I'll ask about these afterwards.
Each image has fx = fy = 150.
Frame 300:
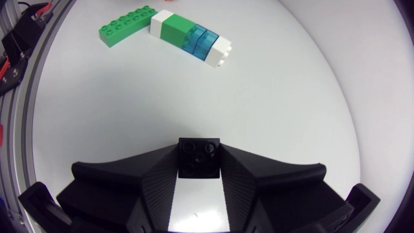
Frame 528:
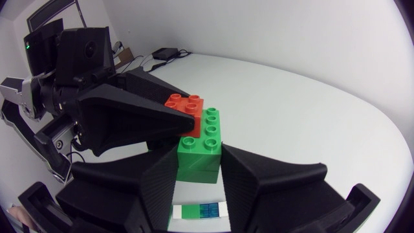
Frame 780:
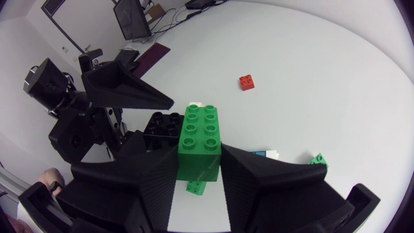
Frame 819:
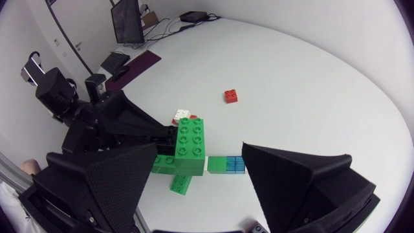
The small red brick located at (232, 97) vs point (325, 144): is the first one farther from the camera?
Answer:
yep
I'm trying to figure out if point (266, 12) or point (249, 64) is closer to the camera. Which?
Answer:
point (249, 64)
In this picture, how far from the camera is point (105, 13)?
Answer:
174.1 cm
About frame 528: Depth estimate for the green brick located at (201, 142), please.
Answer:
10.5 cm
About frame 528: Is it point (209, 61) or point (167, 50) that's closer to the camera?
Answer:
point (209, 61)
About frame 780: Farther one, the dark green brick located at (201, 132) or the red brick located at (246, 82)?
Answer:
the red brick
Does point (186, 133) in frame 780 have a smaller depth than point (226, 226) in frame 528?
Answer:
yep
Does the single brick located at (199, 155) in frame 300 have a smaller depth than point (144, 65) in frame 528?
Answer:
yep
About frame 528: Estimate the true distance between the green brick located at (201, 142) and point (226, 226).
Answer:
25.2 cm
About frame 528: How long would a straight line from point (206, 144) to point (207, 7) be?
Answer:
79.3 cm
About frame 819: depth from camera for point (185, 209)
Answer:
26.3 cm
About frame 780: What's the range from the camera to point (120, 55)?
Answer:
104.2 cm
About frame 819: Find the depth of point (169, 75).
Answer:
57.8 cm
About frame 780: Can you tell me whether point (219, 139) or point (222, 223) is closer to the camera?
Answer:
point (219, 139)
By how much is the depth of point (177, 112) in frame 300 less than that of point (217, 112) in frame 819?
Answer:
23.6 cm
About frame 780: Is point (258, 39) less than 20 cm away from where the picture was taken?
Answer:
nope
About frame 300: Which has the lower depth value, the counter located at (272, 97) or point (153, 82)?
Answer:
point (153, 82)
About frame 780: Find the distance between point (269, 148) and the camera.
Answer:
26.1 cm
